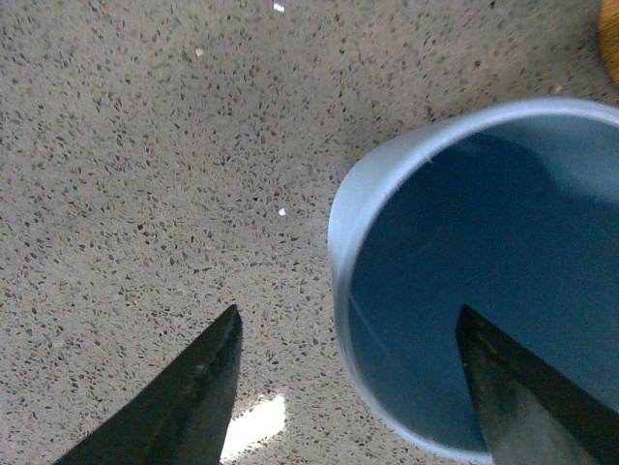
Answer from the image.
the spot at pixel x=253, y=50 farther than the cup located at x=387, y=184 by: 97mm
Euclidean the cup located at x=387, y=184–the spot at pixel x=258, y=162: 113mm
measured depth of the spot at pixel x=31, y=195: 172mm
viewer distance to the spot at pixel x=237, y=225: 180mm
